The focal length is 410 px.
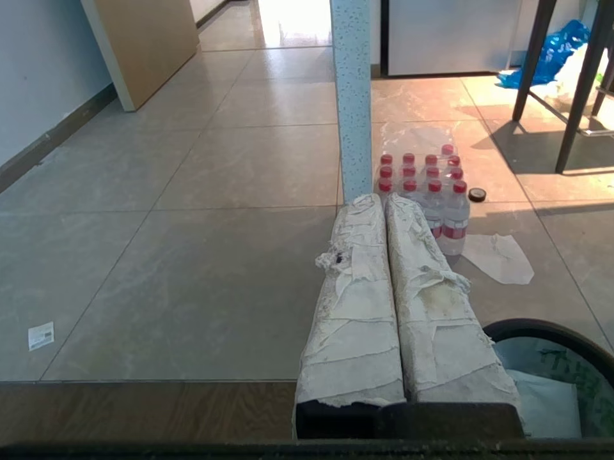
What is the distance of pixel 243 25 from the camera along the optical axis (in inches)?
134.26

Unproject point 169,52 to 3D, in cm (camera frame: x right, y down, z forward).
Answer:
(-79.0, -102.7, 246.6)

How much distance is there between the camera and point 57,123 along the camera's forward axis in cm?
188.5

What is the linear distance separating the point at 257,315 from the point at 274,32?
8.994 ft

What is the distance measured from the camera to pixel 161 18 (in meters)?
2.363

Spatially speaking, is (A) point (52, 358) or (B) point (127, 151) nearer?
(A) point (52, 358)

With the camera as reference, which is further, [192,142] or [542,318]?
[192,142]

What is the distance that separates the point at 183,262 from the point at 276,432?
581 mm

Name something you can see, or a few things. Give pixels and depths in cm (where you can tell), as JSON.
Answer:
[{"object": "trash bag", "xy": [582, 373], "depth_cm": 52.5}, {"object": "steel bin", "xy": [541, 323]}, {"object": "white sheet", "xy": [498, 255], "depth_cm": 108.8}]

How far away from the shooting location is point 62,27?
6.289ft

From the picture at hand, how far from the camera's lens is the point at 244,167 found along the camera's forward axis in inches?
62.33

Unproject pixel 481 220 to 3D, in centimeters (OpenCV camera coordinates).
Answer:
(53.2, -2.7, 121.5)

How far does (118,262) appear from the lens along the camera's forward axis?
48.02 inches

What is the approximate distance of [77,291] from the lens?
1140 mm

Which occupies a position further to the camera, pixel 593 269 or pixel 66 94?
pixel 66 94

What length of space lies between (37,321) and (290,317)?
0.627 meters

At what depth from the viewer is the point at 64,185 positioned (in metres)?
1.596

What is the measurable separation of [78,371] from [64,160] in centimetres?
111.6
